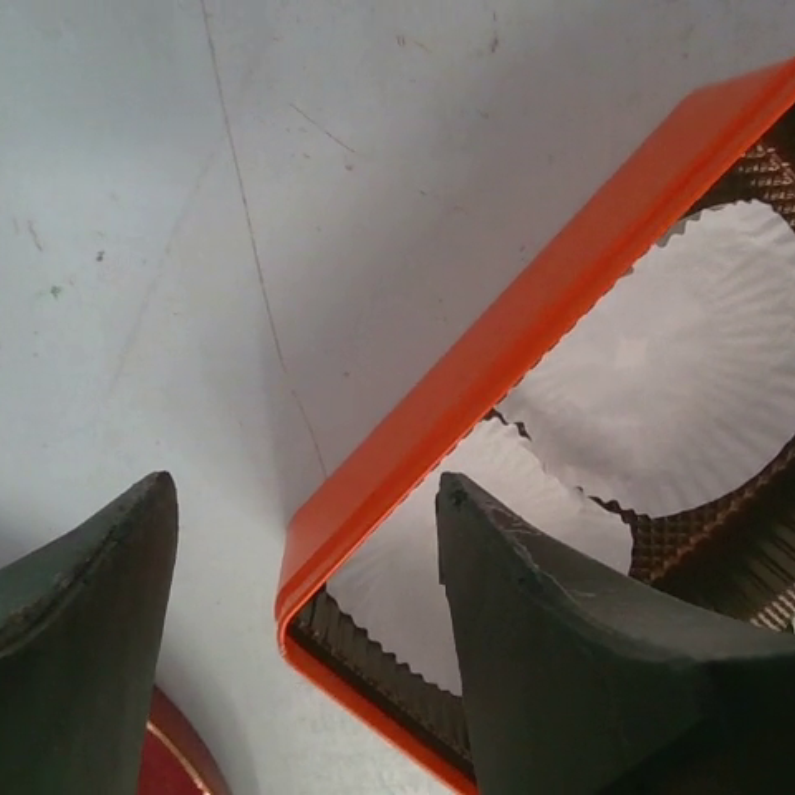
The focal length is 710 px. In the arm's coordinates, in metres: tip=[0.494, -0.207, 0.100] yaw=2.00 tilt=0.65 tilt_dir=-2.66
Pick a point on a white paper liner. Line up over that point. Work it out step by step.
White paper liner: at (663, 401)
Where the gripper would land: (318, 396)
Gap right in the image ≈ 0.101 m
Gap up in the image ≈ 0.003 m
Image right, in the arm's axes = (cos(yaw), sin(yaw)) = (cos(2.00), sin(2.00)) = (-0.416, 0.909)
Image up, in the arm's axes = (-sin(yaw), cos(yaw)) = (-0.909, -0.416)
Move = gap right * image right + gap up * image up = 0.101 * (-0.416, 0.909) + 0.003 * (-0.909, -0.416) = (-0.045, 0.091) m
Target = tip + move = (0.494, -0.207) + (-0.045, 0.091) = (0.449, -0.116) m
Distance to move = sqrt((-0.045)^2 + 0.091^2) = 0.102 m
Already lined up (within 0.02 m)? 0.102 >= 0.02, so no
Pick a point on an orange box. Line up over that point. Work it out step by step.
Orange box: at (731, 111)
Where the gripper would land: (318, 396)
Gap right in the image ≈ 0.095 m
Gap up in the image ≈ 0.078 m
Image right, in the arm's axes = (cos(yaw), sin(yaw)) = (cos(2.00), sin(2.00)) = (-0.416, 0.909)
Image up, in the arm's axes = (-sin(yaw), cos(yaw)) = (-0.909, -0.416)
Move = gap right * image right + gap up * image up = 0.095 * (-0.416, 0.909) + 0.078 * (-0.909, -0.416) = (-0.110, 0.054) m
Target = tip + move = (0.494, -0.207) + (-0.110, 0.054) = (0.384, -0.153) m
Distance to move = sqrt((-0.110)^2 + 0.054^2) = 0.123 m
Already lined up (within 0.02 m)? 0.123 >= 0.02, so no
